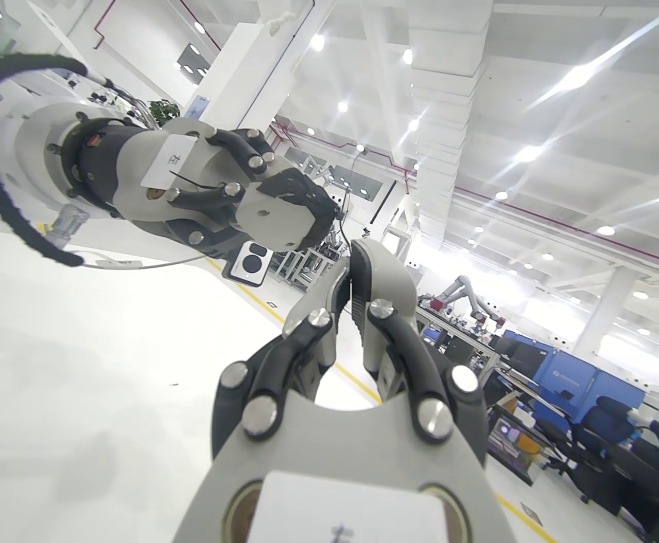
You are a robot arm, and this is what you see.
> Give the 3D distance separating pixel 589,251 and pixel 462,325.
14.5 feet
> Tell me which of pixel 462,325 and pixel 244,296 is more distant from the lens.
pixel 462,325
> Which one is less deep in the scene, pixel 589,251 or pixel 182,272?
pixel 182,272
> Quick sanity check: pixel 615,18 more than 5 feet out from the camera?
yes
> If you stretched a string from pixel 244,296 straight to pixel 615,18, how long would it be?
17.8 feet
> Is the gap between the camera and pixel 513,68 smaller than 20 feet?
yes
> Depth reading at pixel 489,197?
19.8 feet
